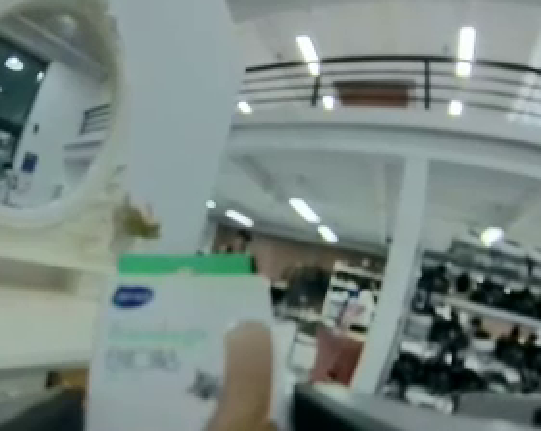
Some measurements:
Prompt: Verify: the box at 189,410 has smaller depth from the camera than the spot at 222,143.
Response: yes

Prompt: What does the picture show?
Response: A blurry view of a white and green box with a finger or fingertip in front of it, in a large white room with a railed upper level, ceiling lights, a round mirror and cluttered shelves.

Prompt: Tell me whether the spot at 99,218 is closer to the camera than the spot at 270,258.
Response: yes

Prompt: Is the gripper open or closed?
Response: The gripper's jaws aren't clearly visible, so I can't tell whether it's open or closed.

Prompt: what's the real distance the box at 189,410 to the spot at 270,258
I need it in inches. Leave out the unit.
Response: 246.5

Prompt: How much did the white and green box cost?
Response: Can't tell from the photo.

